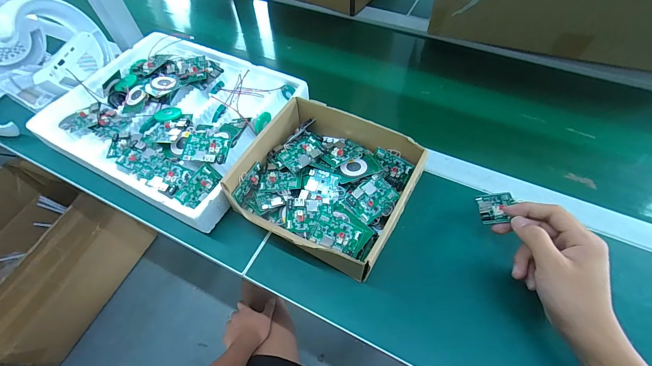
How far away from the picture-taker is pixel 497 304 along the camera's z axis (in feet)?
1.173

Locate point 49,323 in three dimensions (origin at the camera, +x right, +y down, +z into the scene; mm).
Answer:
(-788, 402, 881)

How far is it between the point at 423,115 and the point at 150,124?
0.515m

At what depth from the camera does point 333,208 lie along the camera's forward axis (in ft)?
1.268

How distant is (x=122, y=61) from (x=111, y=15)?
0.077 m

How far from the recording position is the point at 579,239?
30.5 centimetres

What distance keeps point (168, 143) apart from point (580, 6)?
68.1 cm

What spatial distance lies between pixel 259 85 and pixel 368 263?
1.162ft

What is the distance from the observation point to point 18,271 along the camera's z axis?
2.540 ft

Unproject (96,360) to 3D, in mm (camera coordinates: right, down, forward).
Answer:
(-724, 562, 976)

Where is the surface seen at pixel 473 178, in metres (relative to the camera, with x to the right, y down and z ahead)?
(0.214, -0.007, 0.448)

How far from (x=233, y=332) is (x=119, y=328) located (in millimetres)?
649

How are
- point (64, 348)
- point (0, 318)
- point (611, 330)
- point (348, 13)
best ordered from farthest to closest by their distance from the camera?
point (64, 348)
point (0, 318)
point (348, 13)
point (611, 330)

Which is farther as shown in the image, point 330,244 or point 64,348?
point 64,348

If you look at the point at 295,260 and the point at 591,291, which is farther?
the point at 295,260

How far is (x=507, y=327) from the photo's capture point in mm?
346

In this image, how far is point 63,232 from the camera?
2.810 feet

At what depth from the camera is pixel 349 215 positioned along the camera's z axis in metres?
0.380

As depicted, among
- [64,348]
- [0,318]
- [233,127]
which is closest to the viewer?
[233,127]

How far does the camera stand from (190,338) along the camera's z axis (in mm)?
999

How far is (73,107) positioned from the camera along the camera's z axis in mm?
496

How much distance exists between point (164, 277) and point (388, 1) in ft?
3.610

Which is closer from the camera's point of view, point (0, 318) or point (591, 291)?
point (591, 291)
